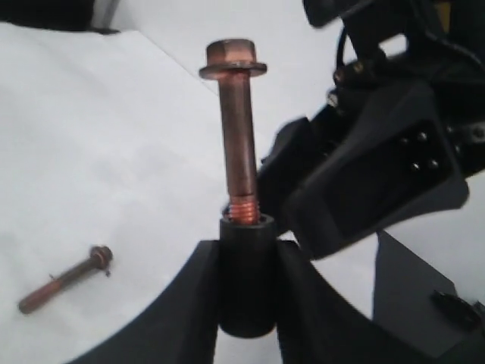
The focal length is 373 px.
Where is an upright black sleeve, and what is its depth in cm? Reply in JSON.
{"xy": [246, 291], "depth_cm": 10.2}
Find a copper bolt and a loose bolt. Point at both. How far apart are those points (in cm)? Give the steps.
Copper bolt: pixel (236, 135), depth ≈ 10.4 cm
Loose bolt: pixel (65, 277), depth ≈ 26.7 cm
Gap across the image ≈ 15.2 cm
Depth gap = 26.7 - 10.4 = 16.3 cm
Total distance = √(gap across the image² + depth gap²) = √(15.2² + 16.3²) = 22.3 cm
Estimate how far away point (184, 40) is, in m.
0.721
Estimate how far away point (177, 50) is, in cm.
73.2
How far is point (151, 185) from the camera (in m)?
0.401
